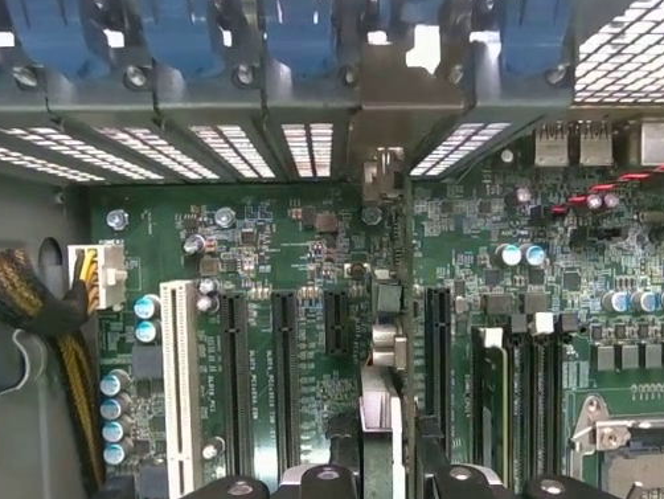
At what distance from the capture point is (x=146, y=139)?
12.9 cm

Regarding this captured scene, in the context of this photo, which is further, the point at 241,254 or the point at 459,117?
the point at 241,254

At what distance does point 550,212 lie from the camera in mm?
203

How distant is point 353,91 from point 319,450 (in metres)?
0.153

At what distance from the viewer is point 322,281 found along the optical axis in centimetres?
20.9

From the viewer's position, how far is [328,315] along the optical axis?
0.648 feet

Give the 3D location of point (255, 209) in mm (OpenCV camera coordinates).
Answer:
(-30, -15, 209)

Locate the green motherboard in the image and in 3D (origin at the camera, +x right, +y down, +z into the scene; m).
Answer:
(274,244), at (-0.022, -0.002, 0.209)

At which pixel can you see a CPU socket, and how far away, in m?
(663,448), 0.206 m

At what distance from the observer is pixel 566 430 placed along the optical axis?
20.8 centimetres

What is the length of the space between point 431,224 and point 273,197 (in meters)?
0.064

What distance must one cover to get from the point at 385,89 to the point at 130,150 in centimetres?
7.4

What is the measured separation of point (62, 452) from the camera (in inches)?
7.56

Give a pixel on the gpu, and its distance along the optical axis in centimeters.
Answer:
[385,414], 13.6 centimeters

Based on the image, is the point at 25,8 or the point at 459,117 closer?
the point at 25,8

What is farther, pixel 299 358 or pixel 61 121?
pixel 299 358

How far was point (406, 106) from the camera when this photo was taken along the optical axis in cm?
10.4

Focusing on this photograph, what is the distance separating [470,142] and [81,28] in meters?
0.091

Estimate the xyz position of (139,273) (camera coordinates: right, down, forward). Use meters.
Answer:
(-0.075, 0.009, 0.208)

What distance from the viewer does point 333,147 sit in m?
0.142
